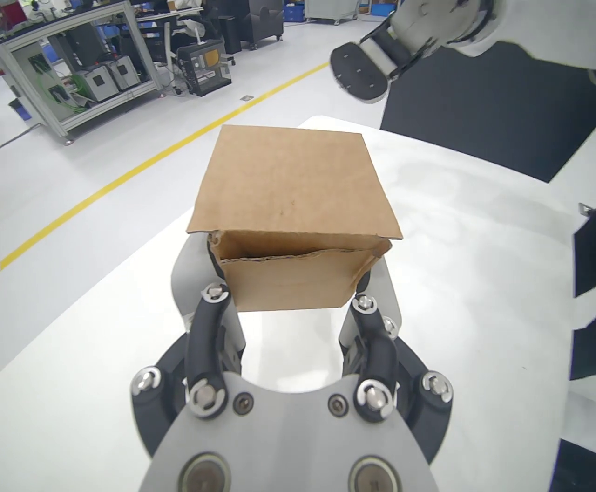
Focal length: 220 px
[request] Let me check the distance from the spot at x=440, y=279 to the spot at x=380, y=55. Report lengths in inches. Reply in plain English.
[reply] They're about 11 inches apart.
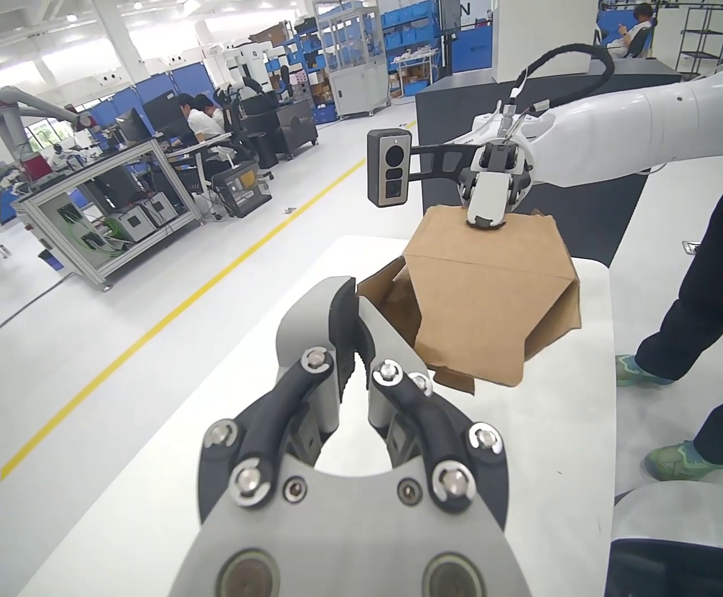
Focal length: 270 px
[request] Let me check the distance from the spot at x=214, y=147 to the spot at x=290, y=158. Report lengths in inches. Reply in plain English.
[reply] They're about 59 inches apart.
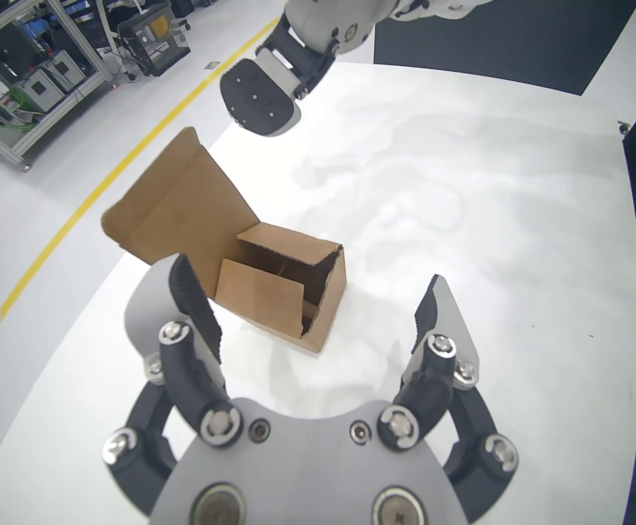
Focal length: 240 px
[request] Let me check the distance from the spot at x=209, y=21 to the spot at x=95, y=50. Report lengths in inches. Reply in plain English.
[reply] They're about 51 inches apart.
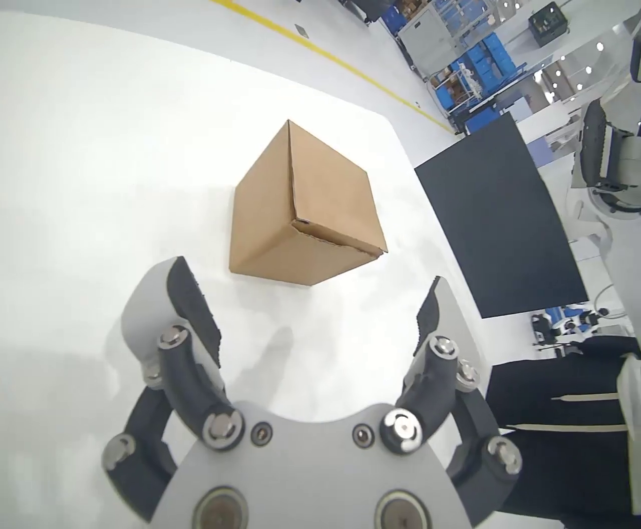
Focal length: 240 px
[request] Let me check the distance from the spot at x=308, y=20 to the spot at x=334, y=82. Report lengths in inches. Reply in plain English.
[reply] They're about 28 inches apart.
